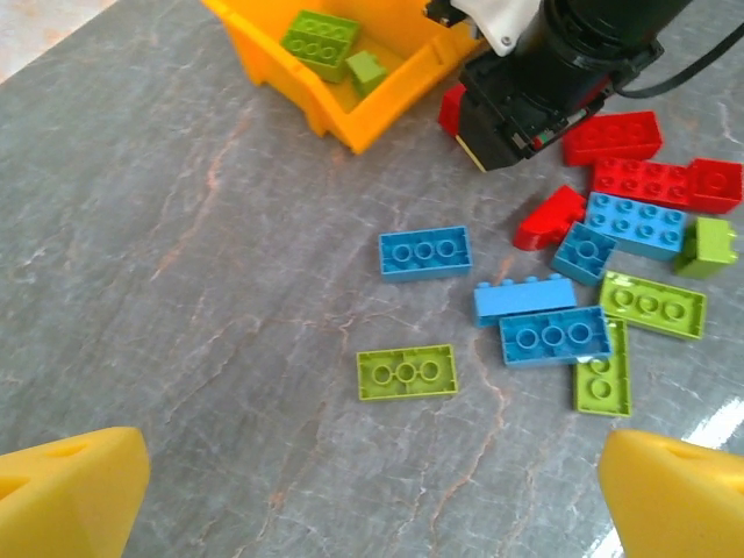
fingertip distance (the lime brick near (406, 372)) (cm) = 22.6
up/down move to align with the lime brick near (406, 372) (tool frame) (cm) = down: 12.3
